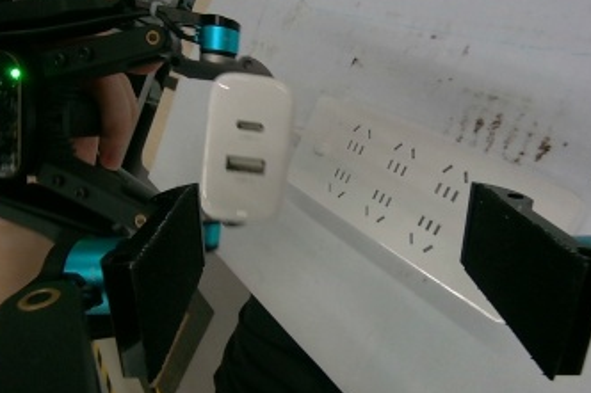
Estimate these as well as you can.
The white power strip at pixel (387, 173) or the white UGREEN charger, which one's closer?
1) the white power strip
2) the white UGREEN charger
2)
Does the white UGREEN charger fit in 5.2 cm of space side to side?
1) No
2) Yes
2)
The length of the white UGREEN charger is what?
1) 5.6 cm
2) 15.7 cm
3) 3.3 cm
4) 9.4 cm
1)
